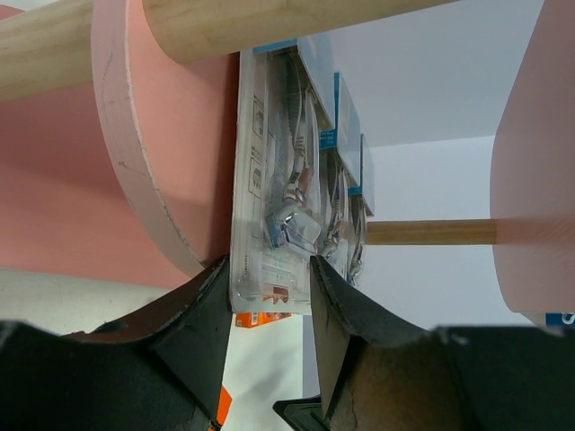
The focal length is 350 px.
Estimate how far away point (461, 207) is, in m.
0.760
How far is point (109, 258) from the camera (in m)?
0.296
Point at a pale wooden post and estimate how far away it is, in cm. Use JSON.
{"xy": [431, 232], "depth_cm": 40.5}
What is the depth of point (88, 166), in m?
0.280
